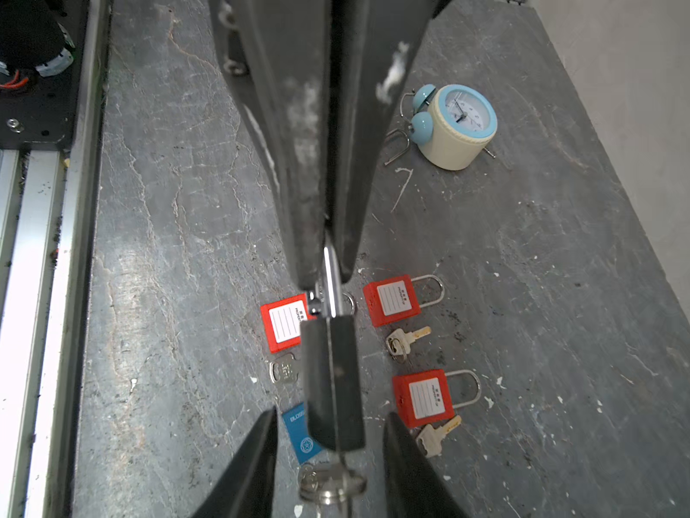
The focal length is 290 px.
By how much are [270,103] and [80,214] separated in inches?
11.21

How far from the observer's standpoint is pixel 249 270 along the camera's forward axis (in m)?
0.27

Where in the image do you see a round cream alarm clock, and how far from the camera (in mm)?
(457,130), 333 mm

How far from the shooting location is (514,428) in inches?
11.91

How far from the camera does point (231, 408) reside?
234 millimetres

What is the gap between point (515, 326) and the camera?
0.34 m

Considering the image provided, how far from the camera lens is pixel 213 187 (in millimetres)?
287

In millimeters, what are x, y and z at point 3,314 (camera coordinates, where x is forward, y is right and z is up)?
(209, -261, -40)

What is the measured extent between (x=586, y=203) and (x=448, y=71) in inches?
10.73

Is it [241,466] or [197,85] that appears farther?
[197,85]

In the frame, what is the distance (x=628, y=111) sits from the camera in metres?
0.48

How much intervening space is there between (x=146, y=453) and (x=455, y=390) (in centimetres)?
27.0

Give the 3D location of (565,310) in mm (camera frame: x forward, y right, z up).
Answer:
(369, 266, -58)

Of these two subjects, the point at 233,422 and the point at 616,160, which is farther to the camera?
the point at 616,160

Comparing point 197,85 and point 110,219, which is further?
point 197,85

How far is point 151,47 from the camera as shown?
12.46 inches

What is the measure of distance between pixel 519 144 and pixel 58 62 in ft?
1.83

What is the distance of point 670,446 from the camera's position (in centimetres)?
35.1
